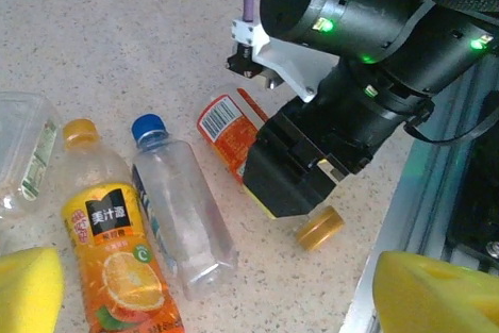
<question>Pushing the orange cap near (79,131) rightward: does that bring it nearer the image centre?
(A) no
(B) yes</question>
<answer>B</answer>
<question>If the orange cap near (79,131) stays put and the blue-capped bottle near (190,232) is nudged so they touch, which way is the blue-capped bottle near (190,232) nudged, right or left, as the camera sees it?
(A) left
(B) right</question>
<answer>A</answer>
